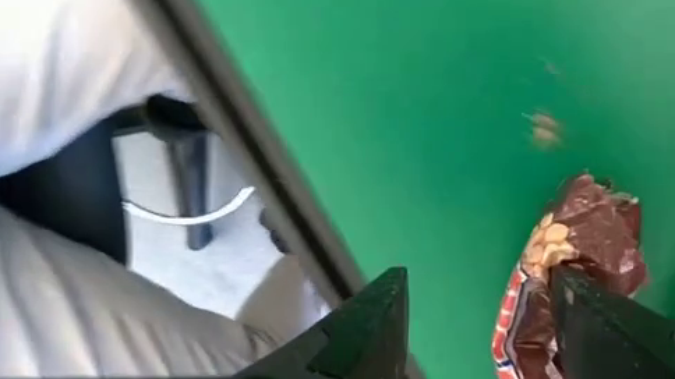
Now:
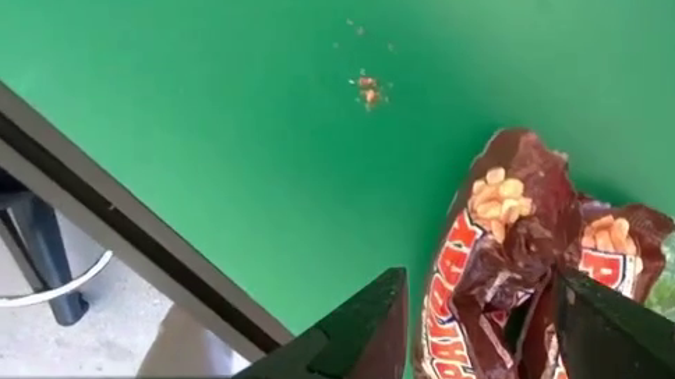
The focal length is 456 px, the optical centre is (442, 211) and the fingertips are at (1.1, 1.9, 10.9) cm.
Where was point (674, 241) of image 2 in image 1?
out of view
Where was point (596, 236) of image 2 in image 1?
out of view
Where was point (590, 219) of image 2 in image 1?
out of view
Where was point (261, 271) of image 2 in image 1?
[380, 255]
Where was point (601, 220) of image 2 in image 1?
out of view
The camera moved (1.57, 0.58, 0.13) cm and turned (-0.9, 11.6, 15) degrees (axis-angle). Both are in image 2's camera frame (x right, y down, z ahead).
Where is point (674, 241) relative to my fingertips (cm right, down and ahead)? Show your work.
Match in image 1: out of view, so can't triangulate
Depth ~ 14.6 cm
Right of the camera = (x - centre x) * depth / focal length = (674 - 442) * 14.6 / 456 = 7.4 cm
Down from the camera = (y - centre y) * depth / focal length = (241 - 211) * 14.6 / 456 = 1.0 cm
Offset = (right, down, depth) - fingertips = (7.4, 1.0, 14.6) - (1.1, 1.9, 10.9) = (6.3, -0.9, 3.7) cm
Between the fingers? no
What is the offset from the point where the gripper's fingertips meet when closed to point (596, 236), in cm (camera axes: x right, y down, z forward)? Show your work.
Match in image 1: out of view, so can't triangulate
Depth ~ 13.1 cm
Right of the camera = (x - centre x) * depth / focal length = (596 - 442) * 13.1 / 456 = 4.4 cm
Down from the camera = (y - centre y) * depth / focal length = (236 - 211) * 13.1 / 456 = 0.7 cm
Offset = (right, down, depth) - fingertips = (4.4, 0.7, 13.1) - (1.1, 1.9, 10.9) = (3.3, -1.2, 2.2) cm
Between the fingers? no
